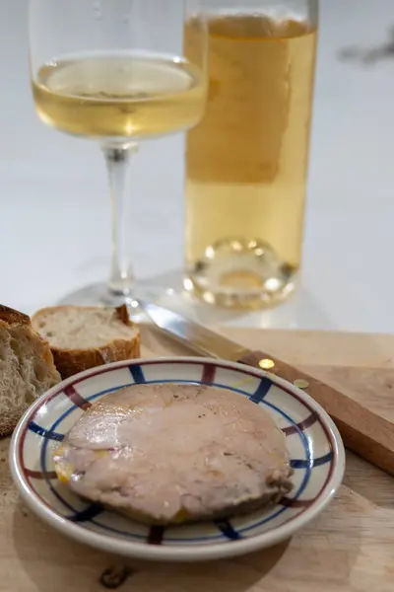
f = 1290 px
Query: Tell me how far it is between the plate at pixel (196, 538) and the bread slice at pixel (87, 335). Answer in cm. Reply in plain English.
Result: The straight-line distance between the plate at pixel (196, 538) and the bread slice at pixel (87, 335) is 19.5cm.
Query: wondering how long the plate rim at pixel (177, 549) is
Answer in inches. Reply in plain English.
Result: The overall length of the plate rim at pixel (177, 549) works out to 5.9in.
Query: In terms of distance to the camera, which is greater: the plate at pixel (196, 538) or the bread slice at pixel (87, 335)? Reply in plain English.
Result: When the plate at pixel (196, 538) and the bread slice at pixel (87, 335) are compared by camera distance, the farther is the bread slice.
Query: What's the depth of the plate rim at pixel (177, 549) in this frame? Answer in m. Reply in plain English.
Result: The camera sees the plate rim at pixel (177, 549) at a depth of 0.582m.
